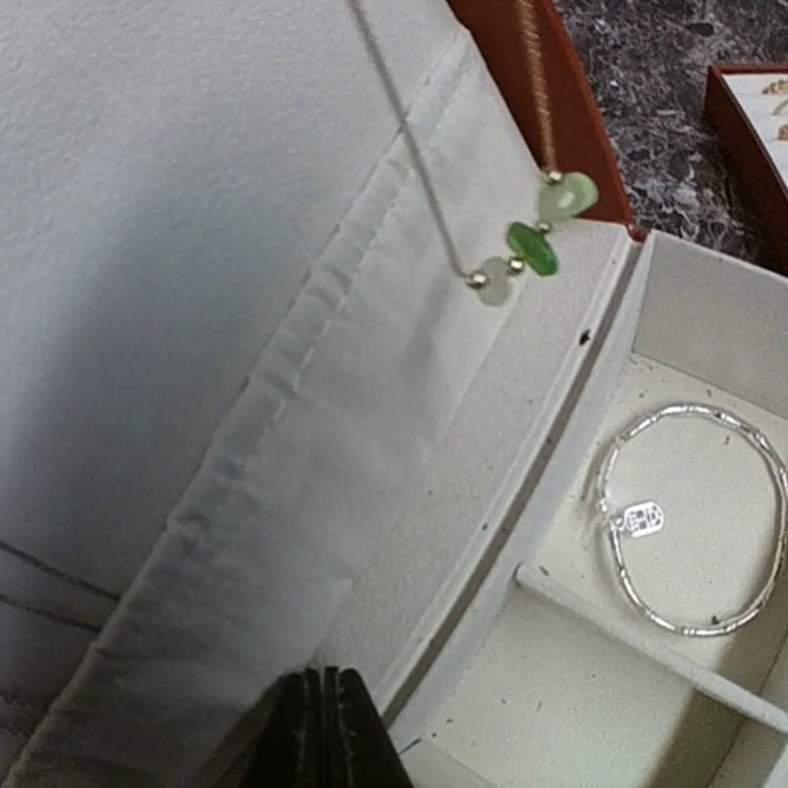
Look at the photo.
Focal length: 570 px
As seen from the camera, a string stretched from the green stone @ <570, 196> to the gripper would run in which direction, right or left?
Left.
If the gripper swept sideways toward the green stone, which of its sides, right or left, would the gripper reach first, as seen from the camera?
Left.
Moving the cream-padded tray @ <551, 688> the greatest distance sideways to touch a side border, which border, left or right, would it touch?
Left.
Hit the cream-padded tray @ <551, 688> from its right side, as seen in the image: would it move toward the picture's middle?
Yes.
